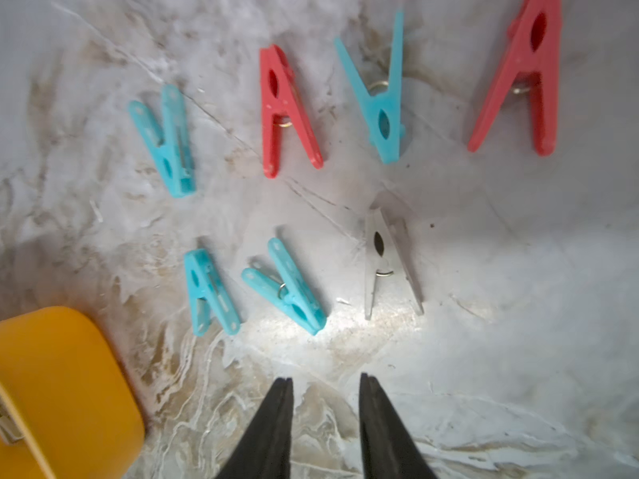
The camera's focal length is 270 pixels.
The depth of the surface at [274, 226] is 16 centimetres.
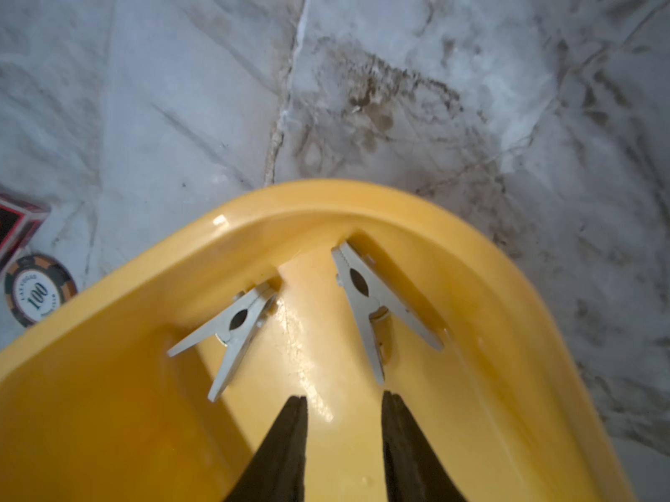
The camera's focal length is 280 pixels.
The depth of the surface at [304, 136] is 12 centimetres.
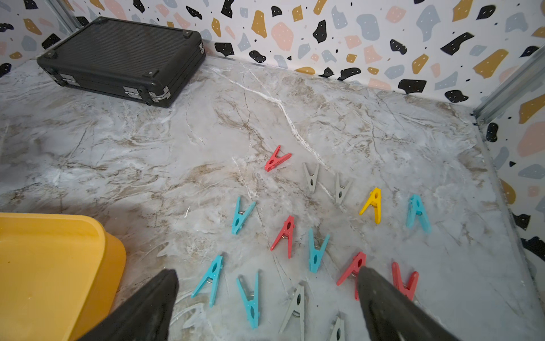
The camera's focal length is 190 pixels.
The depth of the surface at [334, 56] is 47 centimetres.
